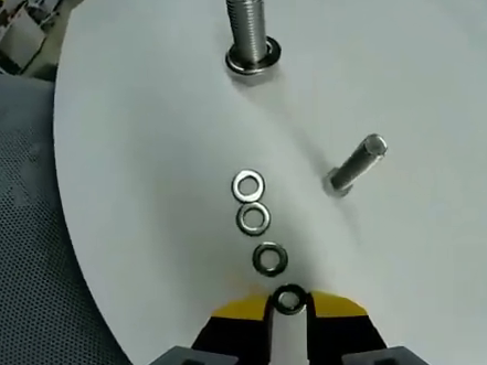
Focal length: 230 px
Measured from the camera, the small washer at column 246, row 197 is 13.4 cm away.
Side to side, the width of the small washer at column 246, row 197 is about 1.9 cm.
